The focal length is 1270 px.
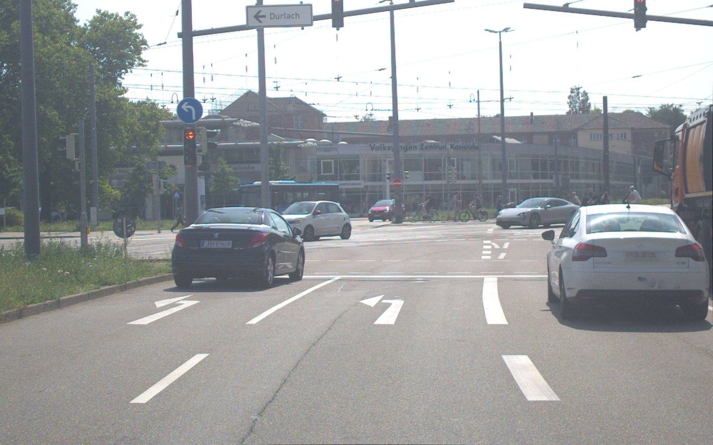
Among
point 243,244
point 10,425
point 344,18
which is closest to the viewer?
point 10,425

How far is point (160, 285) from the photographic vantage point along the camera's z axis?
2210cm

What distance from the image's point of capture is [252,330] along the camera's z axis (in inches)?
579

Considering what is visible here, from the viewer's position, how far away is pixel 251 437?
803 cm

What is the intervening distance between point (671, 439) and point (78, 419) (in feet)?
13.1

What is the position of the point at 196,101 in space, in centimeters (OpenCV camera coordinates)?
(-356, -262, 2874)

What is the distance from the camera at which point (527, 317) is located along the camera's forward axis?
1650 centimetres

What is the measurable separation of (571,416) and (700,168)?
584 inches

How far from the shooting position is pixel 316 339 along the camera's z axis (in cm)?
1376

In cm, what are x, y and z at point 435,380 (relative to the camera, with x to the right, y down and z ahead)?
(69, 138, 1089)

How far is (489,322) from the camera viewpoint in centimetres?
1594

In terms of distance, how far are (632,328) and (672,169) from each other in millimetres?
10829

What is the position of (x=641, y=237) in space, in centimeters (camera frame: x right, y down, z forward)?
(347, 23, 1536)

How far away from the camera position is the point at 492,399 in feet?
32.0

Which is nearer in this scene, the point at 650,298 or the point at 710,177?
the point at 650,298

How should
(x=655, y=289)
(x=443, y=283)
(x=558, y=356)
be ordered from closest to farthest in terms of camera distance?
(x=558, y=356) → (x=655, y=289) → (x=443, y=283)

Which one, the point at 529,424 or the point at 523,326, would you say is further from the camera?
the point at 523,326

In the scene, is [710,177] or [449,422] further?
[710,177]

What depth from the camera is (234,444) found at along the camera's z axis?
314 inches

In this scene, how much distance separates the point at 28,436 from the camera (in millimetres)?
8155

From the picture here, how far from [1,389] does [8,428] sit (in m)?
1.77

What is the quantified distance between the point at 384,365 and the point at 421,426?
3.06 m

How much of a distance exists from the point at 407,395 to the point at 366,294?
33.7 ft
